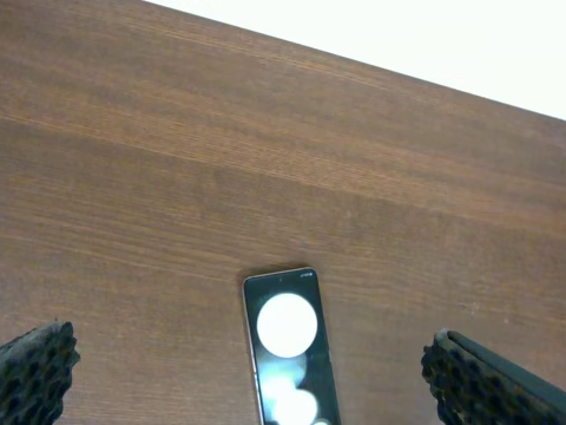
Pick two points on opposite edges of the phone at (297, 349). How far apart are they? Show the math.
Actual size ~ 7.1 cm
Endpoints: (253, 356), (328, 345)
Apparent size = sqrt((328 - 253)**2 + (356 - 345)**2) = 76 px
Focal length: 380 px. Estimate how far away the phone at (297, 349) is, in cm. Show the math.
Depth = focal length * actual size / apparent size = 380 * 7.1 / 76 = 35.5 cm
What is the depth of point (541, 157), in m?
0.450
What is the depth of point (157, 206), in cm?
34.8
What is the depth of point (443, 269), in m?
0.400
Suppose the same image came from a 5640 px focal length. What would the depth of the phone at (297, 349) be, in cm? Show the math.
Depth = focal length * actual size / apparent size = 5640 * 7.1 / 76 = 526.9 cm
